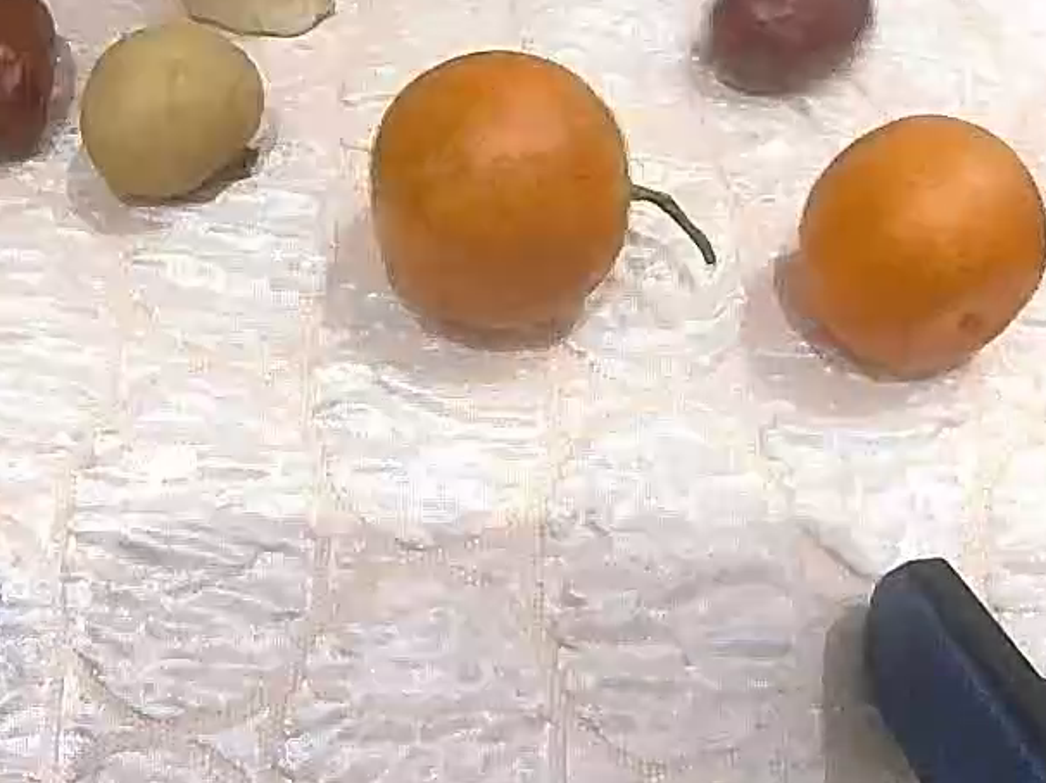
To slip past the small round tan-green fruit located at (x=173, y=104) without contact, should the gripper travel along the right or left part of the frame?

right

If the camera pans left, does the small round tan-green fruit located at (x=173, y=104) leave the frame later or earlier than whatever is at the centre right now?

later

